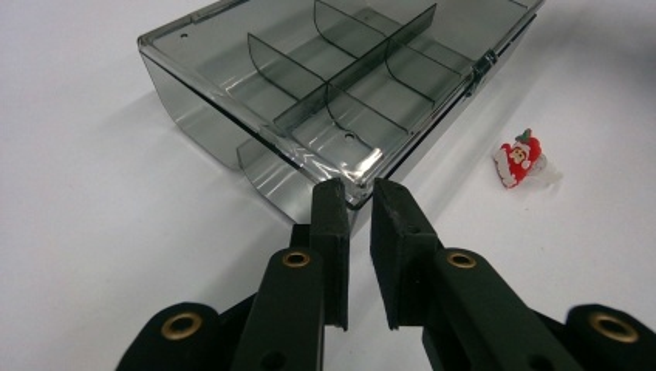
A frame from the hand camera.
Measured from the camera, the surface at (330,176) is 10 centimeters away.
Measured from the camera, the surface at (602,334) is 5 centimeters away.
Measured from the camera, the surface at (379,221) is 9 centimeters away.
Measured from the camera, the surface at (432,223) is 16 centimeters away.
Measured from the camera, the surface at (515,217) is 17 centimeters away.
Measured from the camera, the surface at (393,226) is 8 centimeters away.
